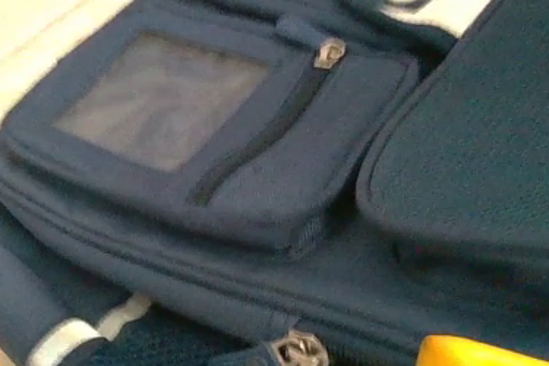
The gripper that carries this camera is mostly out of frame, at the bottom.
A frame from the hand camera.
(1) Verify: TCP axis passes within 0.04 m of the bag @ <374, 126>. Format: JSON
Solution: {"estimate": false}
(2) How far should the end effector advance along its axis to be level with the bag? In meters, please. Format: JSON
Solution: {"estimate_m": 0.118}
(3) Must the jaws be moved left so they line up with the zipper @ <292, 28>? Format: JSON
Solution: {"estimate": false}
